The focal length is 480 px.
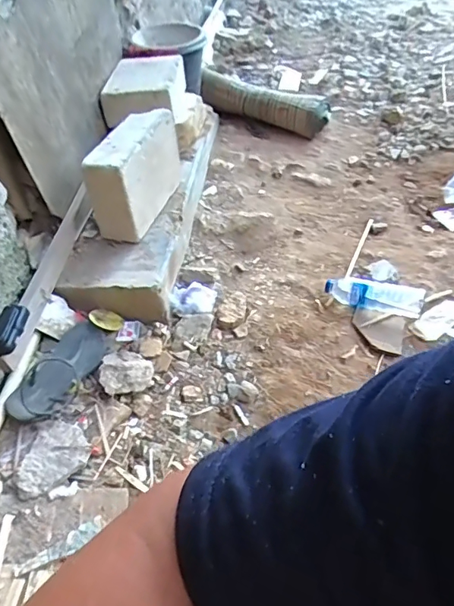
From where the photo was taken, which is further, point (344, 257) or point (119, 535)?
point (344, 257)

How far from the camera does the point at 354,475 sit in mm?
183

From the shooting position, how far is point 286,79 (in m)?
2.081

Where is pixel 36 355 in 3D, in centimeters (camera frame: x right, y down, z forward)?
(-38.7, 10.5, 96.9)

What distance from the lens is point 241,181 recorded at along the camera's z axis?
4.795 feet

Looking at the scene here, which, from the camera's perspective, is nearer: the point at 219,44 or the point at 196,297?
the point at 196,297

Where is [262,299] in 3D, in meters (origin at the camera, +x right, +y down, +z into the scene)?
(0.081, -0.008, 1.104)

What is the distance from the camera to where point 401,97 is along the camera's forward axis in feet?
6.334

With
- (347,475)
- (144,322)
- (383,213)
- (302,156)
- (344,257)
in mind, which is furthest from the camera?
(302,156)

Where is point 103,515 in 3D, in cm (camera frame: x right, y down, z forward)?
(-19.7, 33.9, 76.5)

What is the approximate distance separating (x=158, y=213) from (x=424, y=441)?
1024 millimetres

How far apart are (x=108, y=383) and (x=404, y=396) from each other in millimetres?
800

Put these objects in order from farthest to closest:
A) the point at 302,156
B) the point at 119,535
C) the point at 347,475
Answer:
the point at 302,156, the point at 119,535, the point at 347,475

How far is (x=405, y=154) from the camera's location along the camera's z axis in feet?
5.196

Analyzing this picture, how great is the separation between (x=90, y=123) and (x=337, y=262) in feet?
2.372

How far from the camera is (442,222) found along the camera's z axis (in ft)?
4.342

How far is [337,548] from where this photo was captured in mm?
179

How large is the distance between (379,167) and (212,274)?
0.743 metres

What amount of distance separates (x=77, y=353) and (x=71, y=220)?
33.7cm

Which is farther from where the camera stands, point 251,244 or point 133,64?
point 133,64

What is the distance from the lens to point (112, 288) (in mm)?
989

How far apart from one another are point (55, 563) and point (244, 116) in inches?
56.45

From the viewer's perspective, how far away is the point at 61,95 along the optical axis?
3.596 ft
